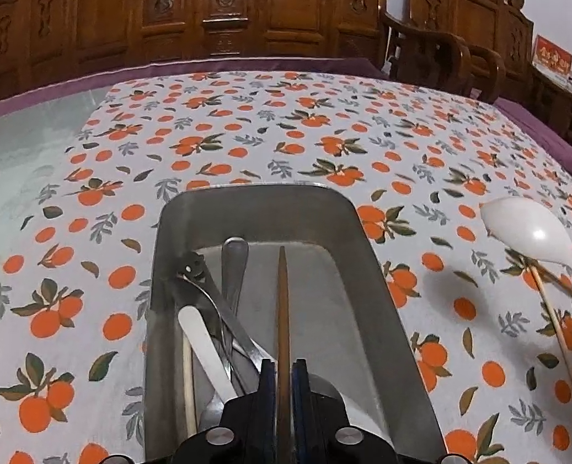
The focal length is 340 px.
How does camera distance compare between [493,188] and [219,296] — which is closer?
[219,296]

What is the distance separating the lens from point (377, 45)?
116.0cm

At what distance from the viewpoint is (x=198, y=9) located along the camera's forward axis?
101.4cm

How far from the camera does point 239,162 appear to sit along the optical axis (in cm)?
34.6

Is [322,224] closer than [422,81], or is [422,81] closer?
[322,224]

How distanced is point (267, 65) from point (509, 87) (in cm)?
114.6

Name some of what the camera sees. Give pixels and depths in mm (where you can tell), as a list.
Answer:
- ladle (528, 233): 149 mm
- metal tray (395, 319)
- brown wooden chopstick (282, 308)

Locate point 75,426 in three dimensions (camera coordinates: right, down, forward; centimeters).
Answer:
(-12.3, 10.7, 14.4)

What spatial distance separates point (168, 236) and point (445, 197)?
28.5cm

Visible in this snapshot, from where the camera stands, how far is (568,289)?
0.261 metres

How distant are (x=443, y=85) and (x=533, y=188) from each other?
0.506 metres

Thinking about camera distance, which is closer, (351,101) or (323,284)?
(323,284)

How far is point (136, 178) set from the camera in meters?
0.319

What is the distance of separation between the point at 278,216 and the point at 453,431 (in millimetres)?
188

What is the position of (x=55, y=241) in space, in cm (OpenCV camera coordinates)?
(-20.2, 0.0, 25.0)

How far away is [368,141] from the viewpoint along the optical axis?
1.359ft

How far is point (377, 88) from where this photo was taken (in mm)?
596

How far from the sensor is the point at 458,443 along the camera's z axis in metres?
0.155
